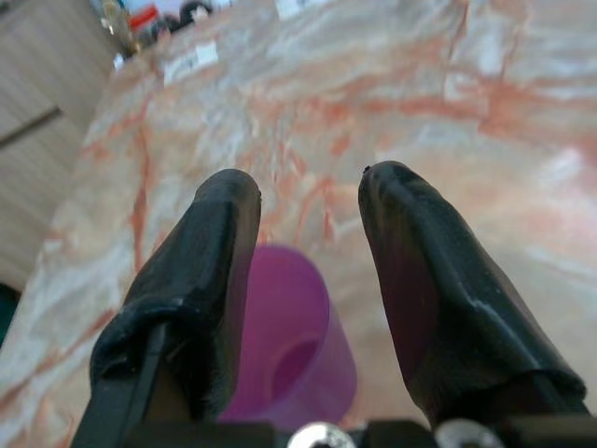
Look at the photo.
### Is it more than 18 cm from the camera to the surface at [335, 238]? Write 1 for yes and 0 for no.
1

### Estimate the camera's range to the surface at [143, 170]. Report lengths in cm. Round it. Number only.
46

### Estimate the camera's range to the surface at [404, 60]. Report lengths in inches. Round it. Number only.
15

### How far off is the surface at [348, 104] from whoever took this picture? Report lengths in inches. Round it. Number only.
15

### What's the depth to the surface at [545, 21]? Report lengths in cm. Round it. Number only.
33

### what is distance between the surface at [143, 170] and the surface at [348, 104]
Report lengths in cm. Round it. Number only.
26

